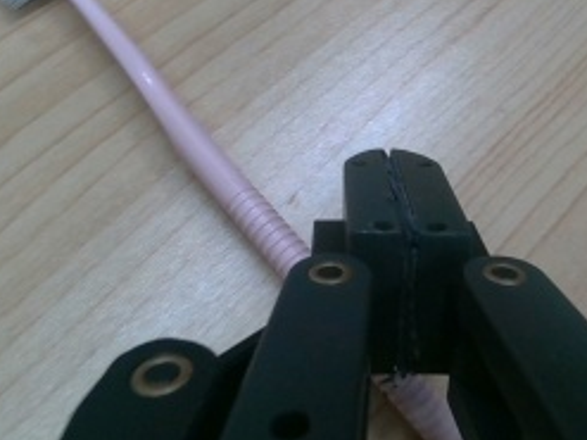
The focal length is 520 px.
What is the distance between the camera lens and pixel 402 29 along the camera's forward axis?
0.432ft

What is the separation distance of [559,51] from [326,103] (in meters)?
0.066

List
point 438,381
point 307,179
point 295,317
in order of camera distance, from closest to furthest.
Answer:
point 295,317 → point 438,381 → point 307,179

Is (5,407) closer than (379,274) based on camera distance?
No

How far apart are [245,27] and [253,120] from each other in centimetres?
2.7

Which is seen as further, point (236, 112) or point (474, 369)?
point (236, 112)

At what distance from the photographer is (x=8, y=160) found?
0.395 ft

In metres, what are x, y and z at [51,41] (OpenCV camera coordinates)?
(-0.058, -0.043, 0.130)

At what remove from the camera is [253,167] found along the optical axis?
0.393 feet

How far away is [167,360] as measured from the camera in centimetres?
6.4

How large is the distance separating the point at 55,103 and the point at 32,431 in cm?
7.0

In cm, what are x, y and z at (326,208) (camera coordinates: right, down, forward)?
(0.8, -0.3, 11.6)

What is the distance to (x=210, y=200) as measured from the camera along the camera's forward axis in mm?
117

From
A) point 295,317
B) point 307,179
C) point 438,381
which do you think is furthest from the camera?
point 307,179

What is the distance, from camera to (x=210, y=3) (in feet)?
0.439

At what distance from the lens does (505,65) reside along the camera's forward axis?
0.421ft

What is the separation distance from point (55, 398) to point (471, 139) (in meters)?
0.105

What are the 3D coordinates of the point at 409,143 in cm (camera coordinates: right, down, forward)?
(2.8, -1.8, 12.1)

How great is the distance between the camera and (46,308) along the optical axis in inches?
4.33

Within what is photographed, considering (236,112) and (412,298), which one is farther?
(236,112)

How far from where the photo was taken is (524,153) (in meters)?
0.120

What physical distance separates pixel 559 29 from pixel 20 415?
0.155 meters

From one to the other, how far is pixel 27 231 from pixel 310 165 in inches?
2.41
